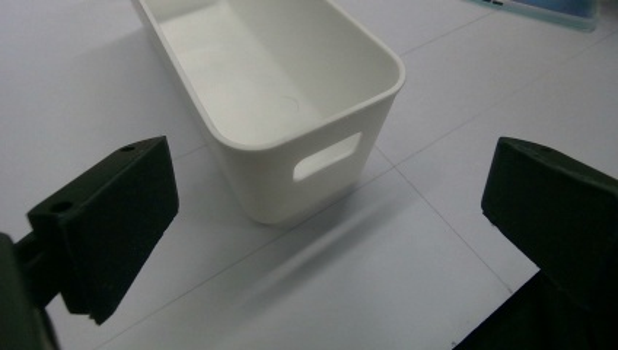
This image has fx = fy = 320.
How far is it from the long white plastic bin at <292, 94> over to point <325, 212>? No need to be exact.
around 0.11 metres
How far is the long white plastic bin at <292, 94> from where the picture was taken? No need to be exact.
around 0.27 metres
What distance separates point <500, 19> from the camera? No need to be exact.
around 0.34 metres
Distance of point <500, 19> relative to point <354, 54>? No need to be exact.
around 0.26 metres
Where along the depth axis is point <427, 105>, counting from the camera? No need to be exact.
around 0.27 metres
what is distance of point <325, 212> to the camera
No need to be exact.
around 0.21 metres
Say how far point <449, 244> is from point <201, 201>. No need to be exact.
around 0.17 metres
